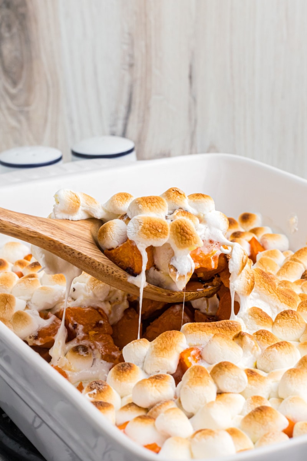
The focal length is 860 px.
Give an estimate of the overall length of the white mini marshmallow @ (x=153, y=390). 0.017m
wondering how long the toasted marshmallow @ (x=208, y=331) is 0.025m
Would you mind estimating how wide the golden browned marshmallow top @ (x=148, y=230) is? 0.018m
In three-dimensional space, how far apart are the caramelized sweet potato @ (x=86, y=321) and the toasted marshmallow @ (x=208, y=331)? 0.067m
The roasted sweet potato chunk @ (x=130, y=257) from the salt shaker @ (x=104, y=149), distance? 0.224m
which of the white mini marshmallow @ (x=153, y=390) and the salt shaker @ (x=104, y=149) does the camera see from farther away The salt shaker
